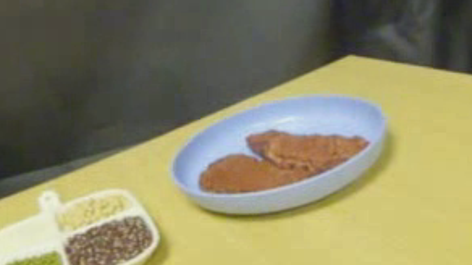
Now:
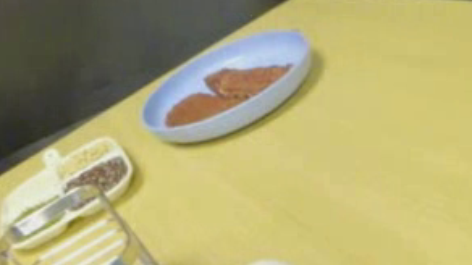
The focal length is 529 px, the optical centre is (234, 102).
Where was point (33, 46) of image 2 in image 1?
[40, 64]
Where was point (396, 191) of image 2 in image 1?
out of view
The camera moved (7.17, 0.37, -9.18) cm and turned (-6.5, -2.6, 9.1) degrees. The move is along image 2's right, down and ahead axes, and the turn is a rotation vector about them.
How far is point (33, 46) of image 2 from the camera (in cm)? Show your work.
Match in image 1: (40, 64)
Lens distortion: too large to triangulate
Estimated depth: about 82.9 cm
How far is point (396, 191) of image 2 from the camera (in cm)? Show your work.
Match in image 1: out of view, so can't triangulate
Estimated depth: about 32.8 cm
